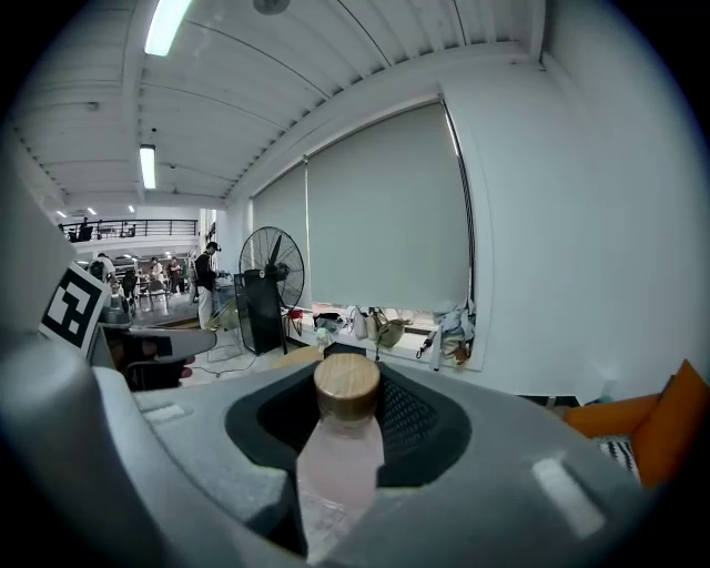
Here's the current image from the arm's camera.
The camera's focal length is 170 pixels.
Question: how far apart point x=265, y=271 and point x=232, y=287
Options: 98 centimeters | 201 centimeters
Answer: 201 centimeters

Question: farther from camera: point x=392, y=148 or point x=322, y=330?
Options: point x=392, y=148 | point x=322, y=330
Answer: point x=392, y=148

Question: I'm checking: point x=377, y=169 further than 86 centimeters from the camera?
Options: Yes | No
Answer: Yes

Question: Which of point x=232, y=287 or point x=402, y=161 is the shorter distance from the camera?
Options: point x=402, y=161 | point x=232, y=287
Answer: point x=402, y=161

Question: Is point x=392, y=253 less than 200 centimeters away from where the picture was taken?
Options: No | Yes
Answer: Yes

